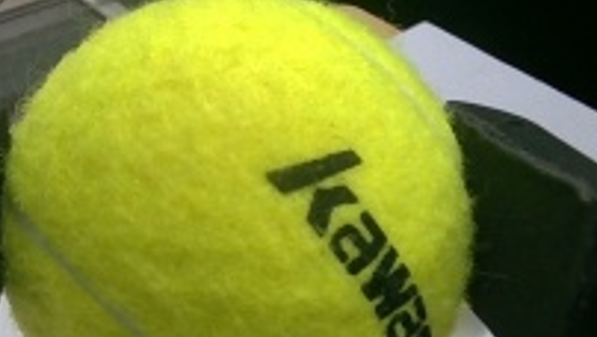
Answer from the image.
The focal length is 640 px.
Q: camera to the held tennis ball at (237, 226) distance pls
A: Around 6.0cm.
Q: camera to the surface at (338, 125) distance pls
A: Around 6.4cm.
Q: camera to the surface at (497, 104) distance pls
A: Around 60.1cm.
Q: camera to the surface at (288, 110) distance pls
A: Around 6.2cm.
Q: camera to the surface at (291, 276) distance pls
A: Around 6.1cm.
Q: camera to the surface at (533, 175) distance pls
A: Around 8.8cm.
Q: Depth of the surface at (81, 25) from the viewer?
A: About 187.2cm.
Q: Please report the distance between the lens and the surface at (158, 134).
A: Roughly 6.1cm from the viewpoint.
